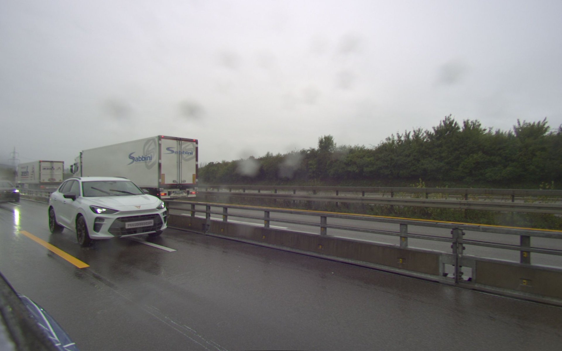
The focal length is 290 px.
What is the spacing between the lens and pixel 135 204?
750 cm

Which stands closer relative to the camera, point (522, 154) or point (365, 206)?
point (365, 206)

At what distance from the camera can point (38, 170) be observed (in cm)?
3724

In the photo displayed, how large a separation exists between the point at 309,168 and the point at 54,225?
126ft

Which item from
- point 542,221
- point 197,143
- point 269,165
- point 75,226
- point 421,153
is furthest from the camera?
point 269,165

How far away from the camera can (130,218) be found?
24.6 ft

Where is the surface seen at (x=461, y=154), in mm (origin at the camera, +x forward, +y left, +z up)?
(32069, -20329, 2108)

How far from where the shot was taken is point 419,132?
121 feet

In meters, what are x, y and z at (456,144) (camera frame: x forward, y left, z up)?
(31.87, -19.60, 3.22)

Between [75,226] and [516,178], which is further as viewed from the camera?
[516,178]

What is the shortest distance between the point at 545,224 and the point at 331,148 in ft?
124

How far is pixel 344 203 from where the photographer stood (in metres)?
13.4

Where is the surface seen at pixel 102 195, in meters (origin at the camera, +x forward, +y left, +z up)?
(7.70, 4.58, -0.54)

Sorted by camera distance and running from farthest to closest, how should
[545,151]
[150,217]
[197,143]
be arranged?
1. [545,151]
2. [197,143]
3. [150,217]

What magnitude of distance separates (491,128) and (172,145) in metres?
33.5

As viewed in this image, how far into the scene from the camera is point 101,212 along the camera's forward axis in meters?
6.87

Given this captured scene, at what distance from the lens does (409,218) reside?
11543 millimetres

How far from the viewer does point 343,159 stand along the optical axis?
4184cm

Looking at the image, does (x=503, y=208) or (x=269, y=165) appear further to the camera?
(x=269, y=165)

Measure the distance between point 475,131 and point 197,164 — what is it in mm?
32083

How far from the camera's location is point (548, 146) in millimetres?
27687

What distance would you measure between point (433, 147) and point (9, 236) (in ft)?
121

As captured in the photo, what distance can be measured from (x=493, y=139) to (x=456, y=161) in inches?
152
